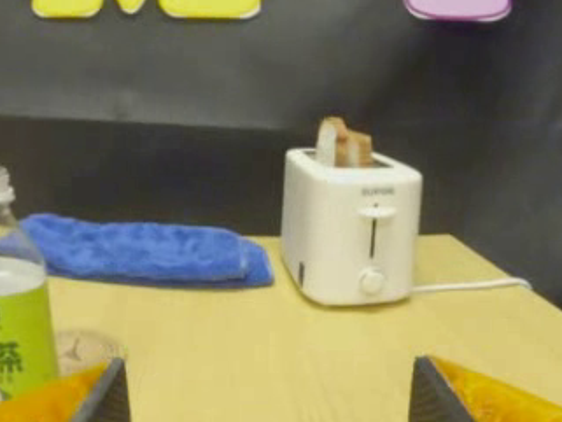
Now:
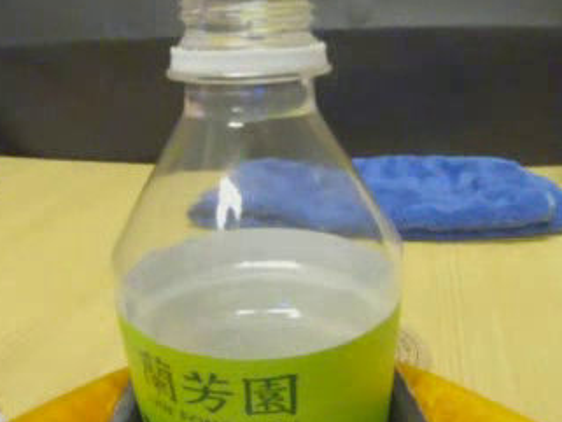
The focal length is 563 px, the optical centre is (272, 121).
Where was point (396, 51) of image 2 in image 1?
[150, 141]
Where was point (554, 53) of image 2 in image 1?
[275, 150]
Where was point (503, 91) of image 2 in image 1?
[235, 177]
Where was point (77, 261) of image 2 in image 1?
out of view
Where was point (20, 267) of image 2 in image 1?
out of view
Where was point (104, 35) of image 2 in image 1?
out of view
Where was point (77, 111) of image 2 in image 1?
out of view
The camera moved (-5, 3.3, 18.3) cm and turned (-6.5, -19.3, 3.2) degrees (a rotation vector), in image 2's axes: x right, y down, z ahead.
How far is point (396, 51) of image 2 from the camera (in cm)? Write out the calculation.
In image 1: (150, 141)
Lens distortion: too large to triangulate
Depth ≈ 63.3 cm
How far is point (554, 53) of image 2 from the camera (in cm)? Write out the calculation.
In image 1: (275, 150)
Lens distortion: too large to triangulate
Depth ≈ 57.0 cm
